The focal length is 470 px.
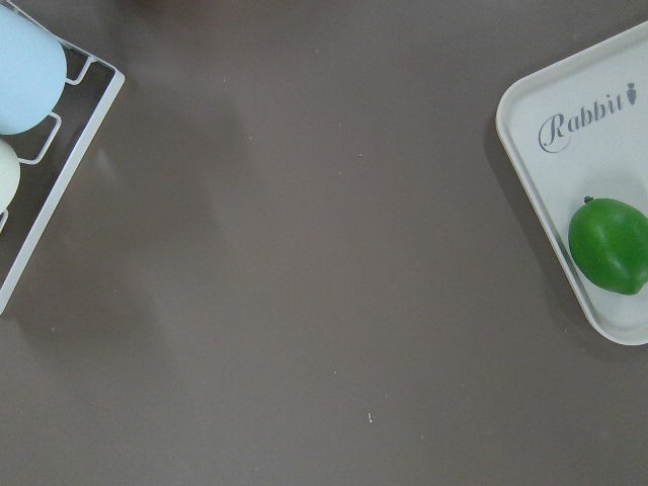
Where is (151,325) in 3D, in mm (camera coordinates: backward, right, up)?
(-381, -140, -65)

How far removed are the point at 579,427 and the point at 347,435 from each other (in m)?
0.179

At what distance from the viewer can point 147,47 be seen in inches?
15.33

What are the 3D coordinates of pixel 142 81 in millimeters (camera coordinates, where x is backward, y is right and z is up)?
(-388, -150, 136)

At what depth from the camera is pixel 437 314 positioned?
37.0cm

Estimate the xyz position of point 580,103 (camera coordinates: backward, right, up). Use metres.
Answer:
(-0.370, 0.202, 0.112)

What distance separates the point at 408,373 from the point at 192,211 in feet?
0.707

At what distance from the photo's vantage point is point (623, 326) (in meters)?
0.362

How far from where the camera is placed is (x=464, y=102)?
0.375 metres

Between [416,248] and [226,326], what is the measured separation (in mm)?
164

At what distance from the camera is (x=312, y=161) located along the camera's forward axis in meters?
0.379

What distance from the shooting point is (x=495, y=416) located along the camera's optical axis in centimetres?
36.6

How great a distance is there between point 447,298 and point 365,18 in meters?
0.234

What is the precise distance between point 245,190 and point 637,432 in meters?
0.359

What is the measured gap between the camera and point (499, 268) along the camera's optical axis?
36.9cm

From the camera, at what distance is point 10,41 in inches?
10.74

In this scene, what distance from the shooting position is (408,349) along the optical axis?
0.371 metres

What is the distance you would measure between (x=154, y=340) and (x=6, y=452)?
0.507 feet
